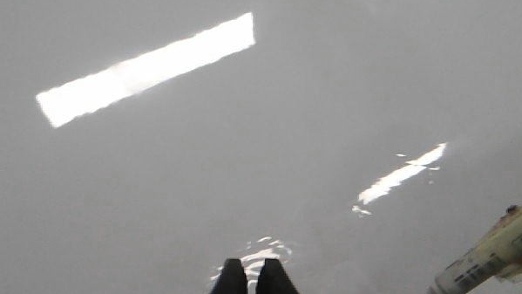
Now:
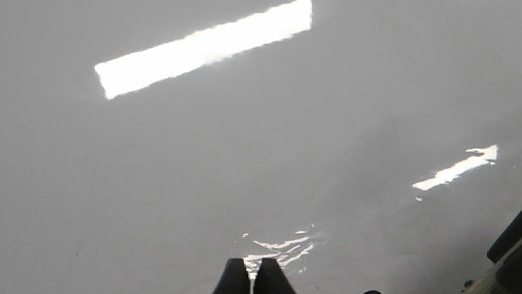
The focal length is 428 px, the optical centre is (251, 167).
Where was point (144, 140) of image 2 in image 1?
[75, 172]
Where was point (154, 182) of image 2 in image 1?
[88, 215]
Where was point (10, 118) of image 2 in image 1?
out of view
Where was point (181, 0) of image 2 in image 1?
[110, 28]
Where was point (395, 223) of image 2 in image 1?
[337, 236]
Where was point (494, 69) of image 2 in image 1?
[424, 77]
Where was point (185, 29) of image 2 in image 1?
[115, 56]
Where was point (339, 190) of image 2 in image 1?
[280, 207]
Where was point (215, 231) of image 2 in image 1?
[155, 260]
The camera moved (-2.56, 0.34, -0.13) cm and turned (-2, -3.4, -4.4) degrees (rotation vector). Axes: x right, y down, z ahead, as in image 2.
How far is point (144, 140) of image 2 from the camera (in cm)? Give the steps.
Same point in image 1: (75, 172)
Lens distortion: small
Without the rotation = (75, 172) rotated by (2, 3.4, 4.4) degrees = (105, 145)
Parallax in x = 105 − 144 = -39 px
Pixels from centre = 105 − 251 = -146 px
Depth = (focal length × move right − pixels from centre × move ahead) / parallax = (428 × (-2.56) − (-146) × (-0.13)) / (-39) = (-1095.68 − 18.98) / (-39) = -1114.66 / (-39) = 28.6 cm
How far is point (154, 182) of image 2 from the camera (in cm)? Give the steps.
Same point in image 1: (88, 215)
Lens distortion: small
Without the rotation = (88, 215) rotated by (2, 3.4, 4.4) degrees = (114, 188)
Parallax in x = 114 − 154 = -40 px
Pixels from centre = 114 − 251 = -137 px
Depth = (focal length × move right − pixels from centre × move ahead) / parallax = (428 × (-2.56) − (-137) × (-0.13)) / (-40) = (-1095.68 − 17.81) / (-40) = -1113.49 / (-40) = 27.8 cm
